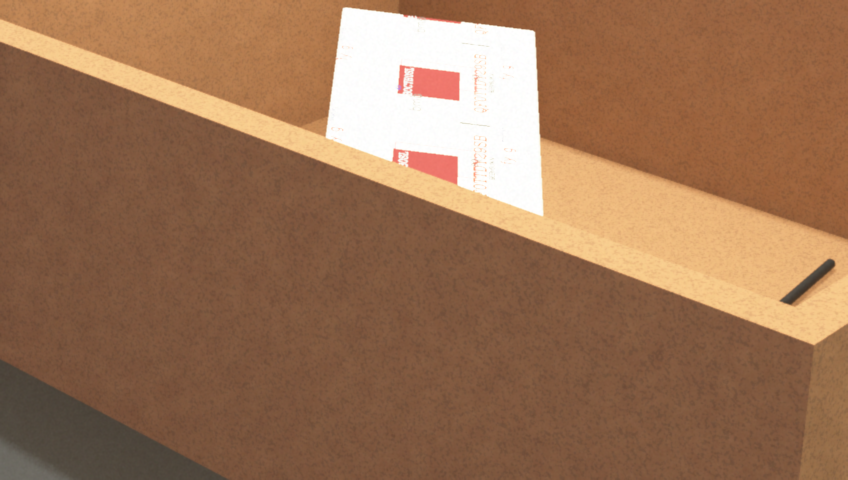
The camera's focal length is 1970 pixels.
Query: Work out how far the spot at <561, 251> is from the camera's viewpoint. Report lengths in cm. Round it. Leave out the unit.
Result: 49
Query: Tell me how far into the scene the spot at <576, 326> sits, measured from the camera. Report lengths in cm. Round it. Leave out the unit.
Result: 50
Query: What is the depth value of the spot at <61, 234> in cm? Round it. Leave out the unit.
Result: 64
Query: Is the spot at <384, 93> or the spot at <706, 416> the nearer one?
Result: spot at <706, 416>
